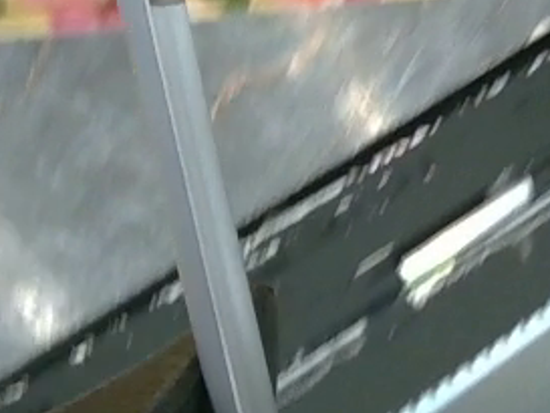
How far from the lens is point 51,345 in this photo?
34.0 centimetres

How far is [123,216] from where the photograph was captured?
13.06 inches

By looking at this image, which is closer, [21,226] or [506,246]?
[21,226]

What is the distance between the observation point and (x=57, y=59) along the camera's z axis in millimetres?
307

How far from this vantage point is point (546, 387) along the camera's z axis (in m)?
0.42

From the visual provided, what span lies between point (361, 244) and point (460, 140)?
0.06 m

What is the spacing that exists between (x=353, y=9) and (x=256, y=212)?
0.09 meters

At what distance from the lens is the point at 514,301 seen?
0.40 meters

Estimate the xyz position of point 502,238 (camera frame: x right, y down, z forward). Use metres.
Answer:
(0.102, 0.015, 0.383)

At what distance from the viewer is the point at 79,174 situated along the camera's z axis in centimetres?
32.2

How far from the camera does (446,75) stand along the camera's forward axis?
0.35 meters

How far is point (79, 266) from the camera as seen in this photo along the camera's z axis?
33.3cm

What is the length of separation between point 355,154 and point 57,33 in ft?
0.39

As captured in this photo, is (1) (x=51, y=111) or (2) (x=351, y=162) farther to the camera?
(2) (x=351, y=162)

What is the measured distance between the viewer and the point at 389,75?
343 millimetres

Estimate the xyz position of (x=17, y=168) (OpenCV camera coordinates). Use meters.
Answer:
(-0.084, -0.013, 0.315)

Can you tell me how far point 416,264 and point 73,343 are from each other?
0.457 feet

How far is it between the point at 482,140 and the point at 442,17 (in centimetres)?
5.8

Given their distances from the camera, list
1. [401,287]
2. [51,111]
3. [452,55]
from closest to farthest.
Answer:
[51,111], [452,55], [401,287]

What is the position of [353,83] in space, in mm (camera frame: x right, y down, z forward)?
(31, -48, 341)

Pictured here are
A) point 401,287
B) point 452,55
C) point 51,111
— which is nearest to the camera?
point 51,111

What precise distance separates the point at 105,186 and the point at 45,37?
0.06m
